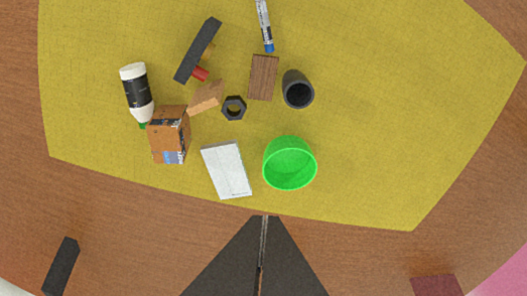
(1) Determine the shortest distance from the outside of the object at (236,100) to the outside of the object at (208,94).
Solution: approx. 2 cm
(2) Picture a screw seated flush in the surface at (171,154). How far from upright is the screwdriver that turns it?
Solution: approx. 0°
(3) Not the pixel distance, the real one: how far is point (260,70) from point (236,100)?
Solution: approx. 6 cm
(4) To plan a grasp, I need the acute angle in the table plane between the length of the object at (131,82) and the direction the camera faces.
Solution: approx. 1°
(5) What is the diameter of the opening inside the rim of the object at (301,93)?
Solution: approx. 4 cm
